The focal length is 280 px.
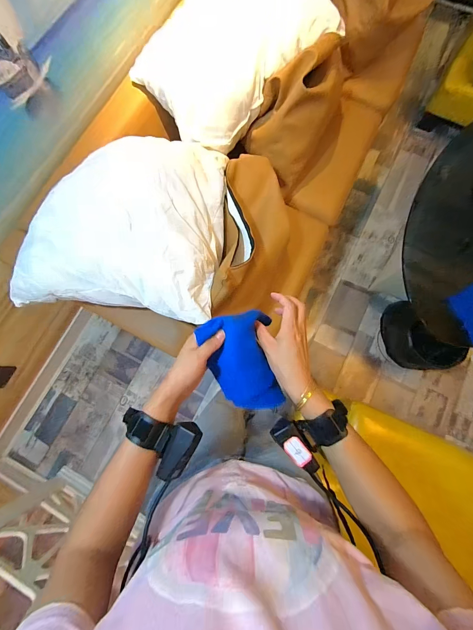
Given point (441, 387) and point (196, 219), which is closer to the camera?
point (196, 219)

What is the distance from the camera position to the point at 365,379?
1.39 m

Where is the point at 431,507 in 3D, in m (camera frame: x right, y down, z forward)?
(0.597, 0.584, 0.899)

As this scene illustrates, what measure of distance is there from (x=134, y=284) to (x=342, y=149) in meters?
1.00

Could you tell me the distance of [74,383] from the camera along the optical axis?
1.41 metres

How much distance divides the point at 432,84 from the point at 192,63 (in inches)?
70.30

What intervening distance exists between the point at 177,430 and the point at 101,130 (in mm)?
1003

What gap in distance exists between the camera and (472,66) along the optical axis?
1.41 meters

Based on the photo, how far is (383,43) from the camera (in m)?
1.04

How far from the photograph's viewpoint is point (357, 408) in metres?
0.93

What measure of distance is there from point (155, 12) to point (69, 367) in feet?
5.00

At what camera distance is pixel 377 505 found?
0.33 metres

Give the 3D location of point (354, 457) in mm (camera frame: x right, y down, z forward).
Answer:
(145, 174, 358)

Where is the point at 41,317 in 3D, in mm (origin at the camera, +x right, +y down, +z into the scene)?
(-805, 5, 1156)

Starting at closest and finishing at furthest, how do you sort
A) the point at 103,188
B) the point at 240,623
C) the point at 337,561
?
the point at 240,623
the point at 337,561
the point at 103,188

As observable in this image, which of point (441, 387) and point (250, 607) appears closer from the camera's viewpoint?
point (250, 607)

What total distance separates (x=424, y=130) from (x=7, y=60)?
2.01 meters

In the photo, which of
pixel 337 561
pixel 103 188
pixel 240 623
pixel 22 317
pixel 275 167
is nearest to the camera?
pixel 240 623

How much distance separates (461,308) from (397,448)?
0.52 metres

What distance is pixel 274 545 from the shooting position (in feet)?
0.81

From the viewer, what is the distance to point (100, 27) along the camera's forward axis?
80.0 cm

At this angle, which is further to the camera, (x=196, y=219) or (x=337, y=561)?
(x=196, y=219)

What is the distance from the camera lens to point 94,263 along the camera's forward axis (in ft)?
2.02
